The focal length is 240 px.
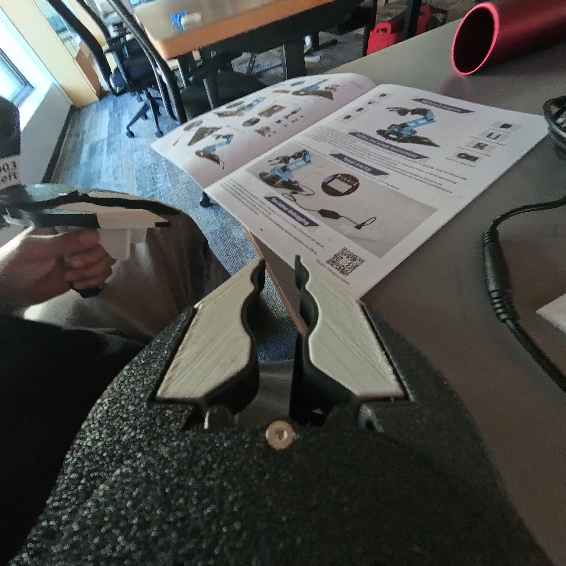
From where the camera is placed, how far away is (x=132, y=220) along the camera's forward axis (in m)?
0.244

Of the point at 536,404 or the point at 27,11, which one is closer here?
the point at 536,404

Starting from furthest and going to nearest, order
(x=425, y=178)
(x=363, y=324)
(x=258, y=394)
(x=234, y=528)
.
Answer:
(x=425, y=178), (x=258, y=394), (x=363, y=324), (x=234, y=528)

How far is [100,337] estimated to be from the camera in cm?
27.2

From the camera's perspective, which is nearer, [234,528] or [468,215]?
[234,528]

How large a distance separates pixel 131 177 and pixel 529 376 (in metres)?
2.374

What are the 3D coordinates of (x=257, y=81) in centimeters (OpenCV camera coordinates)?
(-12.6, -101.0, 119.0)

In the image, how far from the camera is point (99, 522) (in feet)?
0.132

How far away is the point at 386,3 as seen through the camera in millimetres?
3382

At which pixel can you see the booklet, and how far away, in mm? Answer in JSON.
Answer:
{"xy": [352, 184], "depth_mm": 223}

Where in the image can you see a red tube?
(490,40)

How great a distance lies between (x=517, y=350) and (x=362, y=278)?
87 mm

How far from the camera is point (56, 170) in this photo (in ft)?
7.269

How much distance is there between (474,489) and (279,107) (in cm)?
41.0

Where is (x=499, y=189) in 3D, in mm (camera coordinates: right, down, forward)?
(170, -73, 187)

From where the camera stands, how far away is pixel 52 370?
209 millimetres

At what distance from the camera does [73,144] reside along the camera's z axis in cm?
252.7

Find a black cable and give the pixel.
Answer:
[502, 294]

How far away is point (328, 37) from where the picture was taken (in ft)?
9.959

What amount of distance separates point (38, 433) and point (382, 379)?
0.260 m
